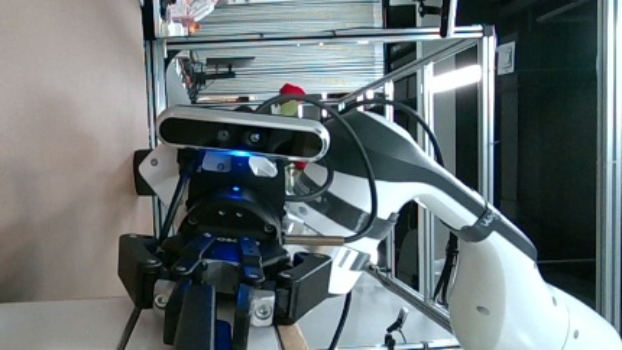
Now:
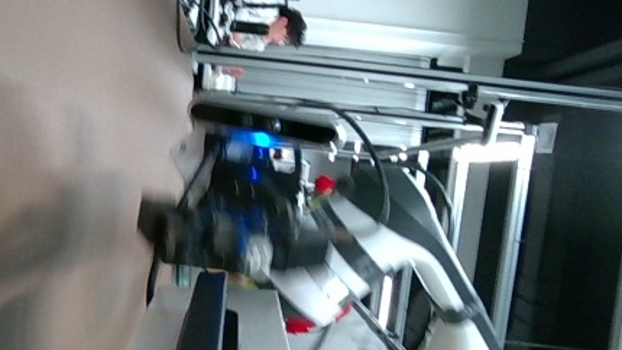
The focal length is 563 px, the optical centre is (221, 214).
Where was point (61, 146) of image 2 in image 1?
out of view
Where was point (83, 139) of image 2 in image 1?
out of view
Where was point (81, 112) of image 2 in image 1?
out of view
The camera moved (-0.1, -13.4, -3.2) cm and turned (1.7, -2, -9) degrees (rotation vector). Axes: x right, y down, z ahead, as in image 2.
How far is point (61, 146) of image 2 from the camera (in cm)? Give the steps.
Match in image 1: out of view, so can't triangulate
Estimated depth ≈ 46.3 cm
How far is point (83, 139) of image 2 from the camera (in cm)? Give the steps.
Match in image 1: out of view, so can't triangulate
Estimated depth ≈ 52.3 cm
